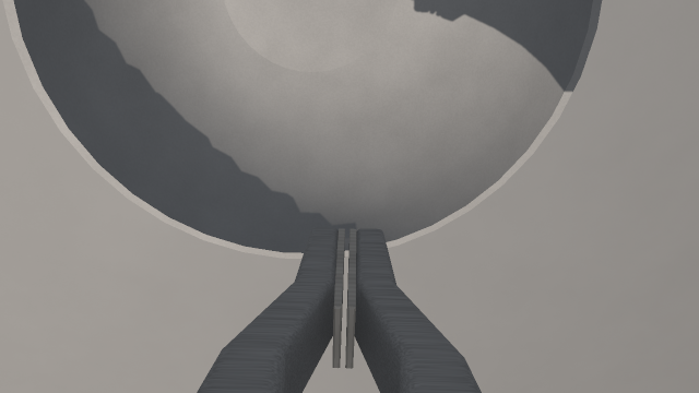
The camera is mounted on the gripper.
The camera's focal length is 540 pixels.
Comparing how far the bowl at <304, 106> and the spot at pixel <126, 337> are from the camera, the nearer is the bowl at <304, 106>.
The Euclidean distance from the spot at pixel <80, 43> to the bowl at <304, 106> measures 0.095 metres.
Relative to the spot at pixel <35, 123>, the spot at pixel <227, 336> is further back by 0.086 metres.
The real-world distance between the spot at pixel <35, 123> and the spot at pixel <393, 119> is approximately 0.166 metres.
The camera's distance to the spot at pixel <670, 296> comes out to 0.349 metres.
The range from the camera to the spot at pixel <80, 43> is 0.186 metres.
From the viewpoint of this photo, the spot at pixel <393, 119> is 0.241 metres away.
